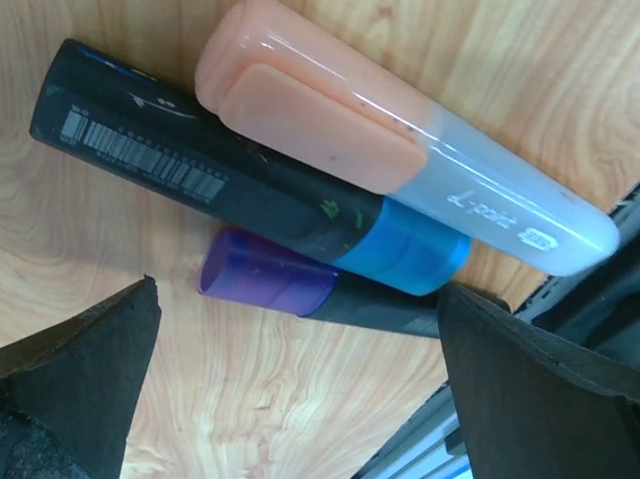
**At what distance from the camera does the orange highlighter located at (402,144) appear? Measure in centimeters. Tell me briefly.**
Roughly 9.3cm from the viewpoint.

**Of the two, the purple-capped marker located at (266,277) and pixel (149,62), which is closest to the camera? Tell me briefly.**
That would be pixel (149,62).

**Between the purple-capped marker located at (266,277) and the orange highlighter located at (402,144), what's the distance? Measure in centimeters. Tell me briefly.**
About 5.6cm, straight-line.

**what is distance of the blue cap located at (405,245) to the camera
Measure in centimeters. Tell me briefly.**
12.2cm.

